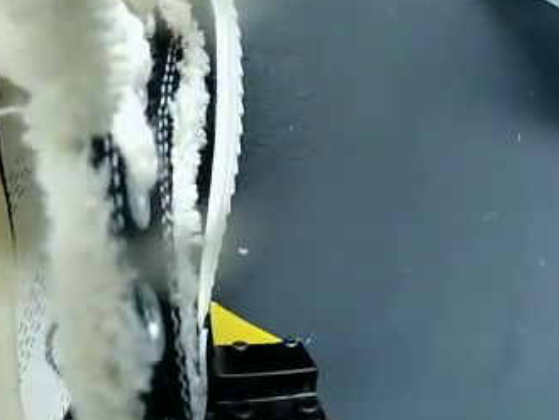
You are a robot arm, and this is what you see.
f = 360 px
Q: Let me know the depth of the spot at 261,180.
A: 12.4 cm.
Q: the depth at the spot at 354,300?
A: 13.5 cm.
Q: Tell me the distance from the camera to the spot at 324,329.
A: 13.4 cm.
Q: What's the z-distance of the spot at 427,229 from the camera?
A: 13.7 cm.
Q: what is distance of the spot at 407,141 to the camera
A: 13.2 cm.
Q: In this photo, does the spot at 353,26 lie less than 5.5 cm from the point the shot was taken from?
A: No.
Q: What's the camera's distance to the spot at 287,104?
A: 12.3 cm.
